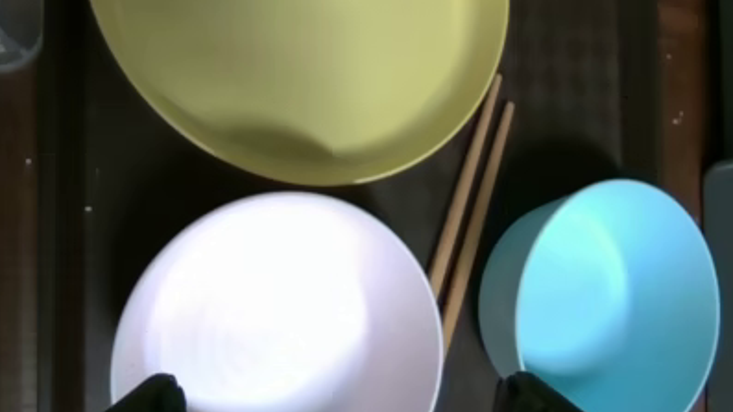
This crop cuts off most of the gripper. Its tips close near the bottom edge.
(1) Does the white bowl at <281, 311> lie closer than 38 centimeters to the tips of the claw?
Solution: yes
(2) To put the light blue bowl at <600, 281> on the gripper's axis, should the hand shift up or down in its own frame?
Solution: down
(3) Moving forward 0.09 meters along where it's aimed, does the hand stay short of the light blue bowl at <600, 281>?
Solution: yes
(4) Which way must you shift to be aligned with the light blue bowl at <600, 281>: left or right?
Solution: right
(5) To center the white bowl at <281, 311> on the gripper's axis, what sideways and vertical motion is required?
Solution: left by 2.3 centimeters; down by 8.2 centimeters
